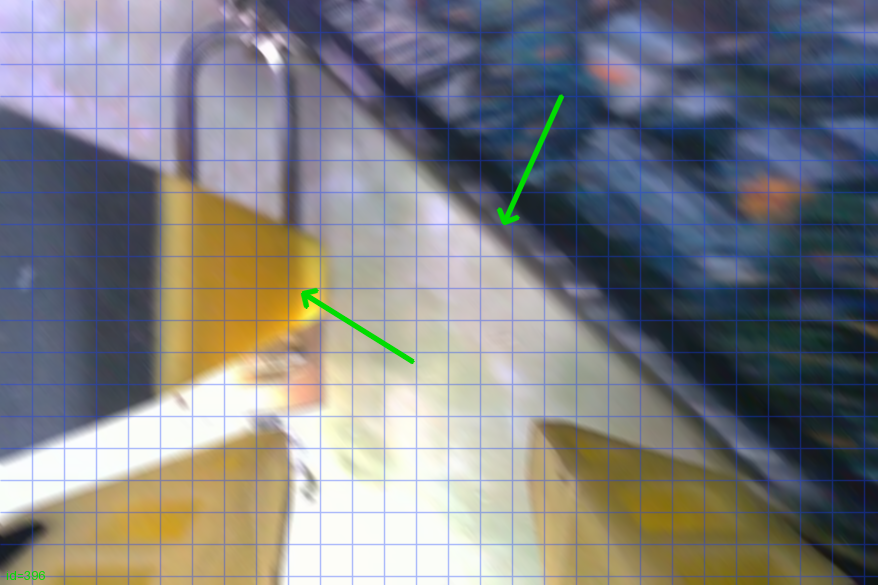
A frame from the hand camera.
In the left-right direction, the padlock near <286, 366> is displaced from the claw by 0.024 m to the left.
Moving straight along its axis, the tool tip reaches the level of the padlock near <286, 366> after 0.027 m.
